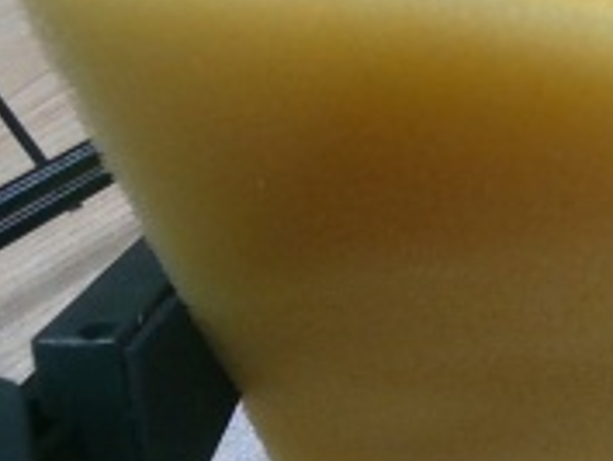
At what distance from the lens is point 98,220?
6.50 inches

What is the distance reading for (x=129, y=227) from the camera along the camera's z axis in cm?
16.3

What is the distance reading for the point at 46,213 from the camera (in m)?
0.116

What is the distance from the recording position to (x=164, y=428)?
0.076 meters

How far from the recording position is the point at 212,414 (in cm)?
8.6
